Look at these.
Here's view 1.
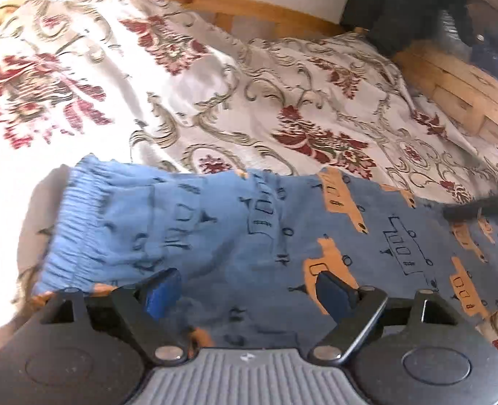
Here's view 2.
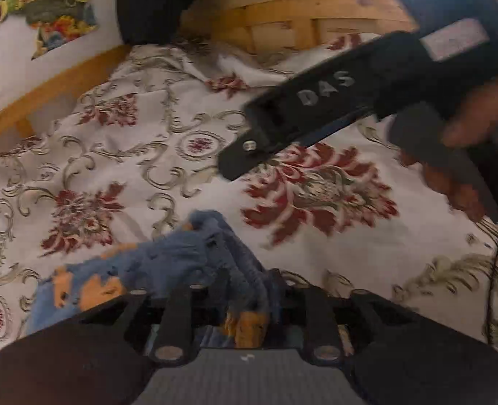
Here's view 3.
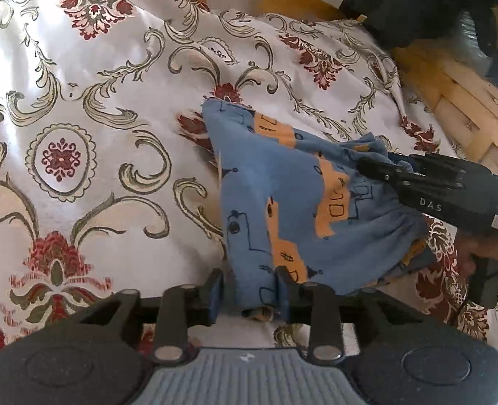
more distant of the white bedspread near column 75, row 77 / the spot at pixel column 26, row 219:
The white bedspread near column 75, row 77.
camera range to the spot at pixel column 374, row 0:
452 mm.
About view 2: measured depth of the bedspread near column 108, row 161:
423 mm.
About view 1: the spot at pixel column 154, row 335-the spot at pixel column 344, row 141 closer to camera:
The spot at pixel column 154, row 335.
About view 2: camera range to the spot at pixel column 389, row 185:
239 mm.
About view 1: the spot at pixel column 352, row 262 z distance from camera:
210 mm.
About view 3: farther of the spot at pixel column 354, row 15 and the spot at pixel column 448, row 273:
The spot at pixel column 354, row 15.
